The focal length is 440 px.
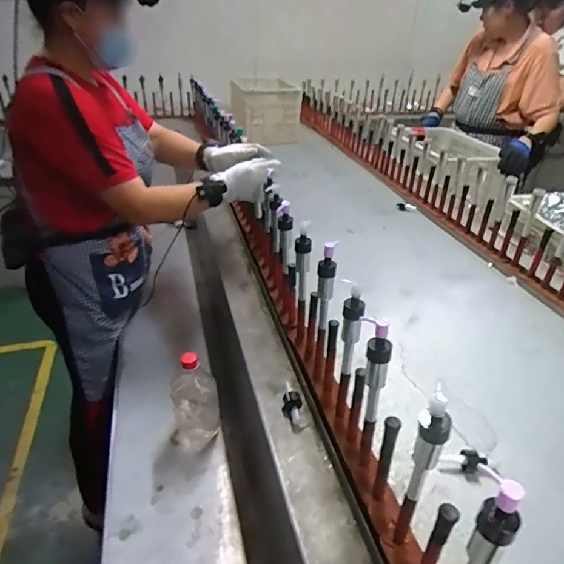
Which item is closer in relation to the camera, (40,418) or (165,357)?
(165,357)

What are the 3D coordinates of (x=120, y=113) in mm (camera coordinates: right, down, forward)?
(-369, -386, 1006)

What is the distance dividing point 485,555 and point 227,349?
77.2 centimetres

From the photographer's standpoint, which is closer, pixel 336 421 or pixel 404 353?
pixel 336 421

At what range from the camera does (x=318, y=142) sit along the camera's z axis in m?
1.98

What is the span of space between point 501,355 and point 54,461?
1.42 meters

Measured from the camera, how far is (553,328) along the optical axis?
96.3 cm

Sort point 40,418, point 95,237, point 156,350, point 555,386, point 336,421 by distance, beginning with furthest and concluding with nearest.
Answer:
point 40,418 > point 156,350 > point 95,237 > point 555,386 > point 336,421

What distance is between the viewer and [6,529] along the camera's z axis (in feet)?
4.36

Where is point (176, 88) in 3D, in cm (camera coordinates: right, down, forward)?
(-49.6, -91.1, 207.7)

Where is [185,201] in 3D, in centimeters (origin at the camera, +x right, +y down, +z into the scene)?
(-21.0, -17.7, 96.3)

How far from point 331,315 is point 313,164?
122.2 centimetres

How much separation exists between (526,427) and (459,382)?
0.13m

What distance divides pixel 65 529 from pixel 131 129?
122.5 cm

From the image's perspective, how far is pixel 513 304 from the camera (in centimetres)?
105.0

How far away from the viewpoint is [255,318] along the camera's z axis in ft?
3.08

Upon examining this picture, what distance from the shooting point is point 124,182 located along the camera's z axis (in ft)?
2.89

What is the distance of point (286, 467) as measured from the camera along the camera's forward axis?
0.65m

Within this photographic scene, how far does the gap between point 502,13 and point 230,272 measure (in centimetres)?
156.1

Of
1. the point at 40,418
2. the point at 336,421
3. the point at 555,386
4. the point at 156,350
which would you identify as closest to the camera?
the point at 336,421

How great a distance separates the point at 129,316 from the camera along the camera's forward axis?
115.3 centimetres

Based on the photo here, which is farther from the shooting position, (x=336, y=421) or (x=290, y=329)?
(x=290, y=329)

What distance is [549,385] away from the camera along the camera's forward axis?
0.83 metres
